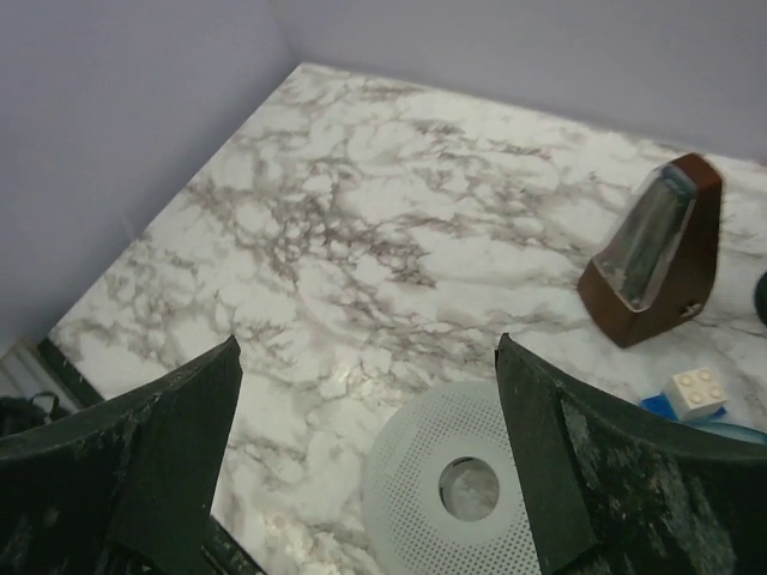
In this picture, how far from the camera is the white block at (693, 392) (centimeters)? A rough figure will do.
40 cm
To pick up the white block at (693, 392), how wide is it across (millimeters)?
43 mm
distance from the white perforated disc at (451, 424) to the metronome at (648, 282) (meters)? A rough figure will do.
0.23 m
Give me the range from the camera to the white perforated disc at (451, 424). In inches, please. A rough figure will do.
18 in
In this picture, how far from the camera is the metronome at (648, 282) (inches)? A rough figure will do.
17 in
